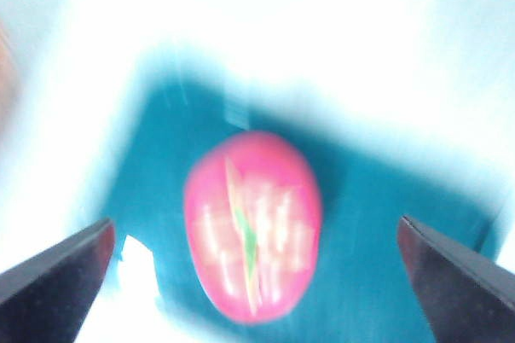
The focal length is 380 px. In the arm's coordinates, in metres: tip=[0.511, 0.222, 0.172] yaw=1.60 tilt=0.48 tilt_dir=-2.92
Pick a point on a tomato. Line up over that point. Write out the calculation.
Tomato: at (254, 224)
Spot straight below the gripper: (270, 210)
Gap right in the image ≈ -0.008 m
Gap up in the image ≈ -0.008 m
Image right, in the arm's axes = (cos(yaw), sin(yaw)) = (cos(1.60), sin(1.60)) = (-0.029, 1.000)
Image up, in the arm's axes = (-sin(yaw), cos(yaw)) = (-1.000, -0.029)
Move = gap right · image right + gap up · image up = -0.008 · (-0.029, 1.000) + (-0.008) · (-1.000, -0.029) = (0.008, -0.008) m
New position = tip + move = (0.511, 0.222) + (0.008, -0.008) = (0.519, 0.214) m
Distance to move = √(0.008² + (-0.008)²) = 0.011 m
Lined up already (within 0.02 m)? 0.011 < 0.02, so yes
